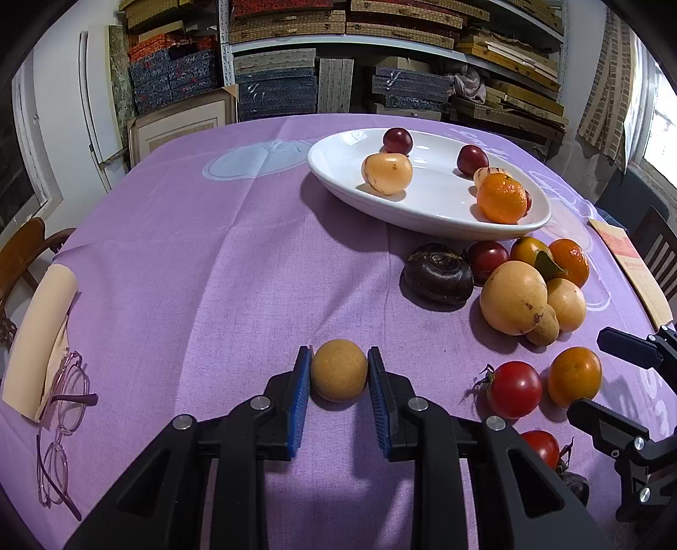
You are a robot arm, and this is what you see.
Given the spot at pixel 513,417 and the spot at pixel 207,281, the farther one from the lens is the spot at pixel 207,281.
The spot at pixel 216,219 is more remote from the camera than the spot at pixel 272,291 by 5.7 cm.
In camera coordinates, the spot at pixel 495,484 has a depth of 4.3 cm.
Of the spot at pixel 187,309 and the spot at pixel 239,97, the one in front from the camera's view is the spot at pixel 187,309.
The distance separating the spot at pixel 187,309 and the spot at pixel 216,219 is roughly 10.6 cm.
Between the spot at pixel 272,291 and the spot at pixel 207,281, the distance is 5.2 cm.
